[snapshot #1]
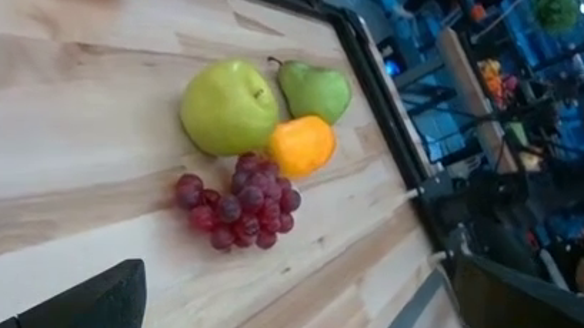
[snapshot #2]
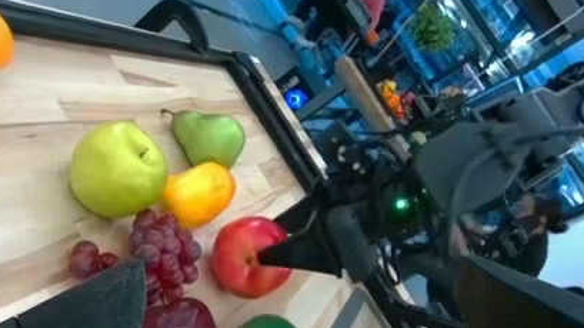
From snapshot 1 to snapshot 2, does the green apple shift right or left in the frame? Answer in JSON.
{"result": "left"}

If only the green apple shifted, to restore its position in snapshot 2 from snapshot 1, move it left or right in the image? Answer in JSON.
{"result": "left"}

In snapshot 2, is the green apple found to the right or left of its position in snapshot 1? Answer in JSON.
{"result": "left"}

